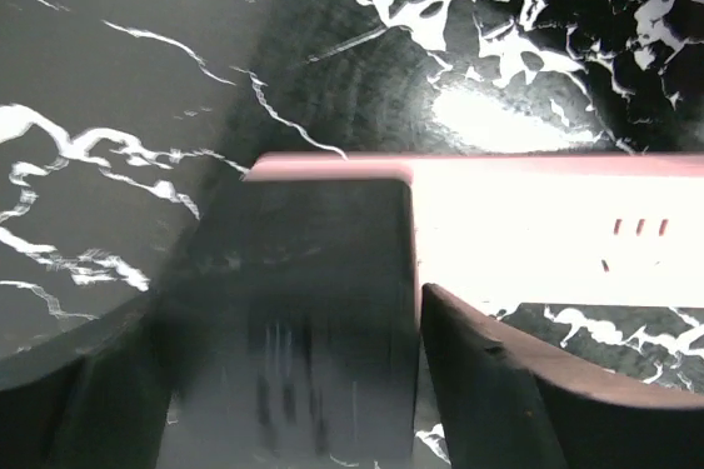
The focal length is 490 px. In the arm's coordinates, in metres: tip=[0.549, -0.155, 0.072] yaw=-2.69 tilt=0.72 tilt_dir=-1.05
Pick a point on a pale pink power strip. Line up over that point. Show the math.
Pale pink power strip: at (540, 229)
Spot straight below the gripper: (304, 294)
Offset right in the picture ~ 0.078 m
Offset up in the picture ~ 0.018 m
Picture right, in the arm's axes = (cos(yaw), sin(yaw)) = (cos(-2.69), sin(-2.69)) = (-0.900, -0.436)
Picture up, in the arm's axes = (-sin(yaw), cos(yaw)) = (0.436, -0.900)
Move = offset right * picture right + offset up * picture up = 0.078 * (-0.900, -0.436) + 0.018 * (0.436, -0.900) = (-0.062, -0.050) m
Goal = tip + move = (0.549, -0.155) + (-0.062, -0.050) = (0.487, -0.205) m
Length of the move = sqrt((-0.062)**2 + (-0.050)**2) = 0.080 m
Lined up already (within 0.02 m)? 0.080 >= 0.02, so no
